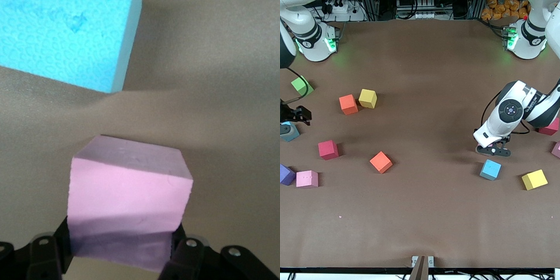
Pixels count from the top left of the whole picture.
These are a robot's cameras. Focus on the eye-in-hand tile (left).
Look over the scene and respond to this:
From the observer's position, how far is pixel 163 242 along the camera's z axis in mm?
127

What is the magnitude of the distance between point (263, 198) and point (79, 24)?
17.9cm

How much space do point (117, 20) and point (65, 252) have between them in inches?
4.79

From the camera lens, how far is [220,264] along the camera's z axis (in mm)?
104

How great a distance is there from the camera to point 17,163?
0.180 m

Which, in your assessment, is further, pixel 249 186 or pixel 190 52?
pixel 249 186

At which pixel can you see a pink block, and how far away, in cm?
[127, 192], 12.0 cm

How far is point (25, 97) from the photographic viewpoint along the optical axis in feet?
0.550

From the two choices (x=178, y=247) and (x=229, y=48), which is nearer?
(x=178, y=247)

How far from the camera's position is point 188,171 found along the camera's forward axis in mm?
129

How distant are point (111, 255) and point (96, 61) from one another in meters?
0.105

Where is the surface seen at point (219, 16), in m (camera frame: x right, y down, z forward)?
(0.053, -0.083, 0.152)

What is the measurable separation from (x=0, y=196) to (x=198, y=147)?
6.61 inches

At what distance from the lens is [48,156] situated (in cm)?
17.8

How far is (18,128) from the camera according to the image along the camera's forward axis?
0.568ft

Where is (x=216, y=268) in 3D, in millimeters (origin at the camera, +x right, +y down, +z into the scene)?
(35, 59, 102)

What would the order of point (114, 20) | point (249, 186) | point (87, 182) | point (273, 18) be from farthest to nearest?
point (249, 186), point (273, 18), point (87, 182), point (114, 20)

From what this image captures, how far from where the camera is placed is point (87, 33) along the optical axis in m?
0.100
